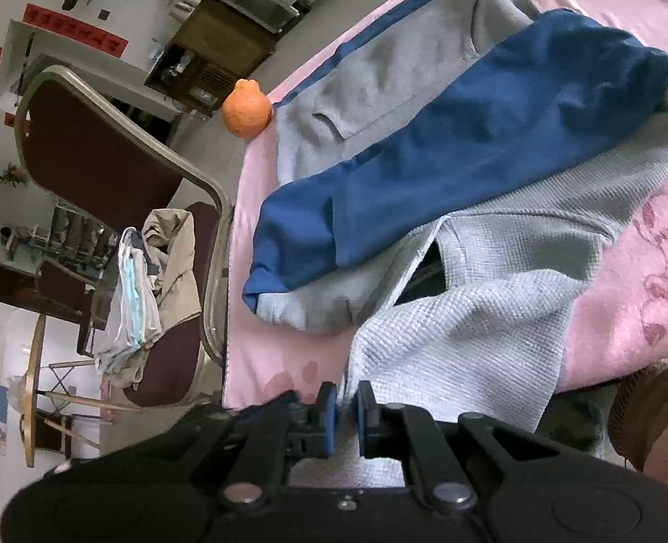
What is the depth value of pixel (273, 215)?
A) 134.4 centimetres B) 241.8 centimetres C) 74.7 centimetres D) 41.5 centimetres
D
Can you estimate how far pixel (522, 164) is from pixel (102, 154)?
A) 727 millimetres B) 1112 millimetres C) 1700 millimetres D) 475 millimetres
A
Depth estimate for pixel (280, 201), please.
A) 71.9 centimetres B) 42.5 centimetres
B
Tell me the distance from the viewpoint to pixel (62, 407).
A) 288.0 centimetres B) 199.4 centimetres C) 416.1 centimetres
B
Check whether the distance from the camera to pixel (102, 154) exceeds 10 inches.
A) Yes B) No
A
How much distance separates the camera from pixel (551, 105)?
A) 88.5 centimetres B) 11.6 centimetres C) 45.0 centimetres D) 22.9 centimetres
D
